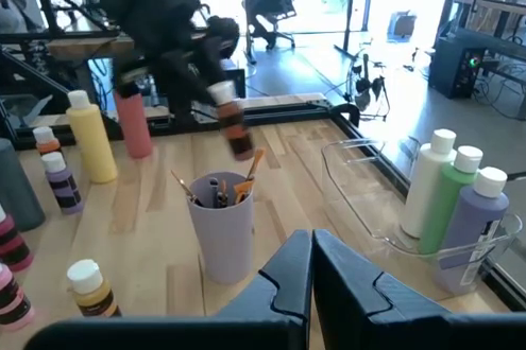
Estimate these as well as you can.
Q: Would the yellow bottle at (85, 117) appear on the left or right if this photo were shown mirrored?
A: right
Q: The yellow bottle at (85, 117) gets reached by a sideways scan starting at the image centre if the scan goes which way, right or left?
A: left
